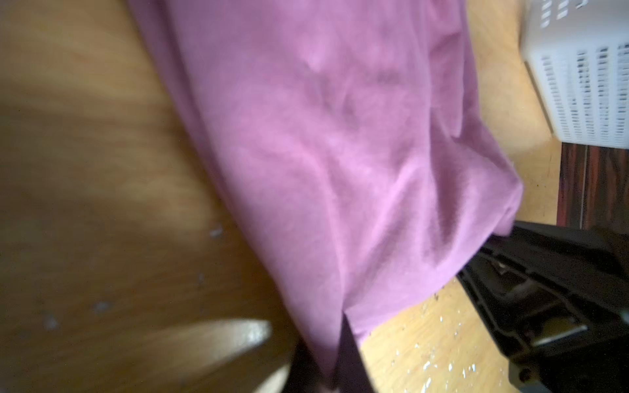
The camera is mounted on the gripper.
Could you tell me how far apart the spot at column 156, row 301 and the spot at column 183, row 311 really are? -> They're about 0.8 cm apart.
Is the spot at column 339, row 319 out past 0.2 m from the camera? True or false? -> False
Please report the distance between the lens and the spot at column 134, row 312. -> That's 6.1 cm.
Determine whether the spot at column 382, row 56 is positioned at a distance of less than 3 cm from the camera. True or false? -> False
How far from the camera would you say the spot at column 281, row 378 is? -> Roughly 9.1 cm.
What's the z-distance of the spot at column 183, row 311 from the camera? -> It's about 6.8 cm away.
